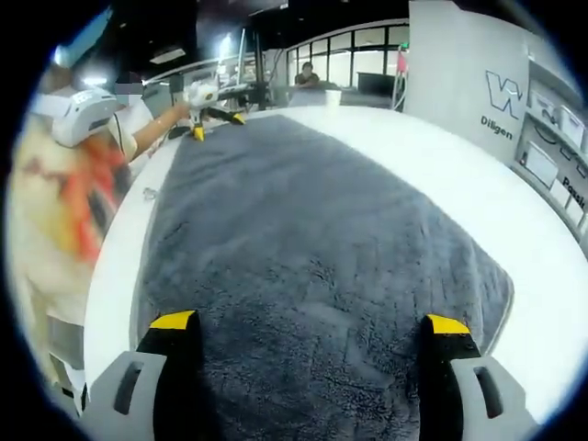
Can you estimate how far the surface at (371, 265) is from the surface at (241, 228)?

It comes to 11.6 cm.

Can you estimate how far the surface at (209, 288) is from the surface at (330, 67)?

It comes to 566.9 cm.

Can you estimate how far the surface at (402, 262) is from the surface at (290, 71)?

It comes to 690.8 cm.

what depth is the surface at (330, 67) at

About 378.1 cm.

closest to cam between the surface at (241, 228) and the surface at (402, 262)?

The surface at (402, 262) is nearer the lens.

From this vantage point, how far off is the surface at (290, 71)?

Its depth is about 476.5 cm.

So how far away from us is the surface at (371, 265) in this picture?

Somewhere near 13.9 cm.

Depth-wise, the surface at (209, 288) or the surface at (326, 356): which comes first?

Pretty sure it's the surface at (326, 356).

